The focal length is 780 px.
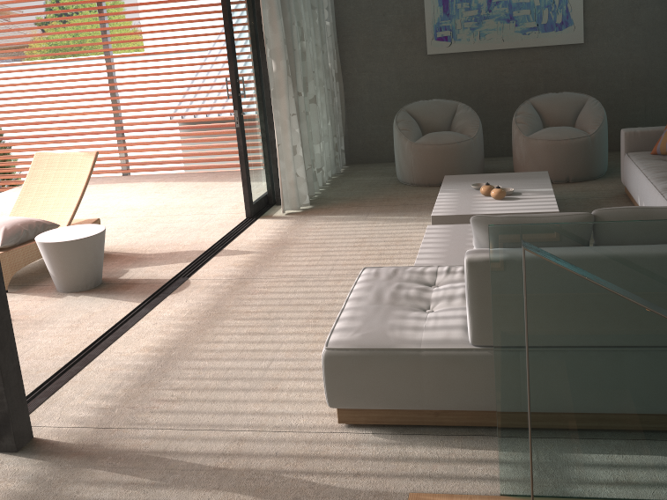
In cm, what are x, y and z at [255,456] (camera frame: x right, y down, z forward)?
(-31, 82, 318)

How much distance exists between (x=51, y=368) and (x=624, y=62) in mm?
6773

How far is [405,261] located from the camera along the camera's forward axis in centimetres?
546

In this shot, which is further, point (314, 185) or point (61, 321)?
point (314, 185)

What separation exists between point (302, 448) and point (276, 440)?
0.45ft

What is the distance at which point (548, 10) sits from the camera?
8313mm

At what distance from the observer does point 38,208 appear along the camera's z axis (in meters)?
6.36

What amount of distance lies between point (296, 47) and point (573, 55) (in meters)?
3.27

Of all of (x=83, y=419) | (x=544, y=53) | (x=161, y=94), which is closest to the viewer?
(x=83, y=419)

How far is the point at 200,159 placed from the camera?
32.2 feet

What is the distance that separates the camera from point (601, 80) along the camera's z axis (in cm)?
845

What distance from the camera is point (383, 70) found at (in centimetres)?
891

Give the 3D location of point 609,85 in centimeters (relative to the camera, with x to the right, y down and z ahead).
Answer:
(306, -182, 845)

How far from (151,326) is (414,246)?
80.8 inches

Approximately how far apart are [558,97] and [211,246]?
12.8 feet

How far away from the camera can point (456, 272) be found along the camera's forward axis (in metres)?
3.86

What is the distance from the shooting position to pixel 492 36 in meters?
8.52

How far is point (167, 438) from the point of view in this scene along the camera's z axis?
3.38 m

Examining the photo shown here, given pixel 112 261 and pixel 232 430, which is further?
pixel 112 261

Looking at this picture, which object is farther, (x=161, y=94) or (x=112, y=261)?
(x=161, y=94)

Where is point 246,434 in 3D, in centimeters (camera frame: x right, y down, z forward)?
(-37, 77, 335)

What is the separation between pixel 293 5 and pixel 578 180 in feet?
10.3

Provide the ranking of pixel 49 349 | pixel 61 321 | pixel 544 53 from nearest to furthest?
pixel 49 349
pixel 61 321
pixel 544 53
